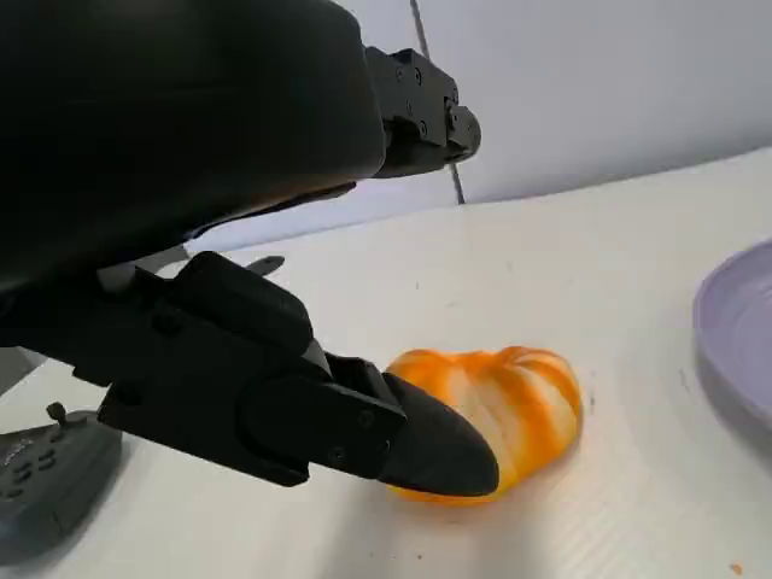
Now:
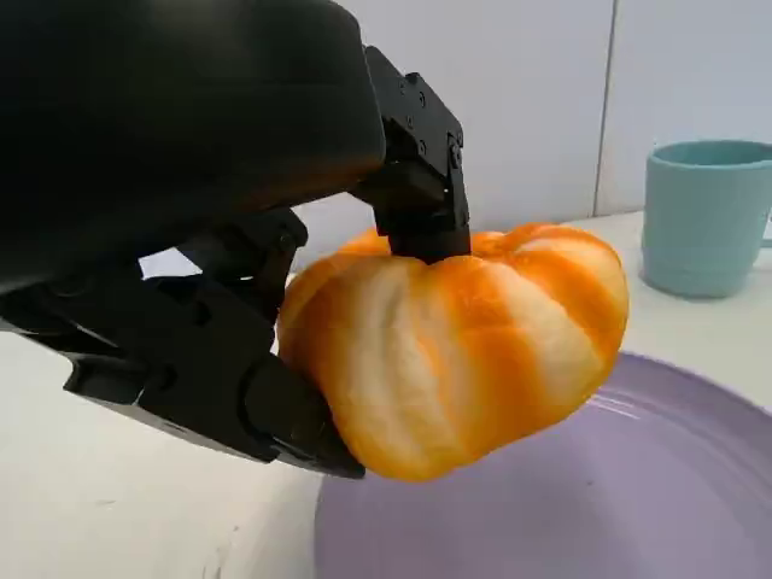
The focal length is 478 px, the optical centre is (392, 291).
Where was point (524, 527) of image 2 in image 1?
out of view
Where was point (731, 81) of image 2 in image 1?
out of view
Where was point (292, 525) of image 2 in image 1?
[644, 386]
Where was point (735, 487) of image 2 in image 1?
out of view
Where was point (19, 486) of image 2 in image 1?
[380, 363]
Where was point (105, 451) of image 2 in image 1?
[436, 340]
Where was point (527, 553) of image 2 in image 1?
out of view
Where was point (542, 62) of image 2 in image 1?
out of view
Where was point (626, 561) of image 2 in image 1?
out of view
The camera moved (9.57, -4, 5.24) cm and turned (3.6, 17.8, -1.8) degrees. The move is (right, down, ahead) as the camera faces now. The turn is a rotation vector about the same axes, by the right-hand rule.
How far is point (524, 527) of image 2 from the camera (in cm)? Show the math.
In image 1: out of view, so can't triangulate
Depth ~ 19.7 cm
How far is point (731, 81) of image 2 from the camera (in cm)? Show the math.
In image 1: out of view, so can't triangulate
Depth ~ 44.5 cm
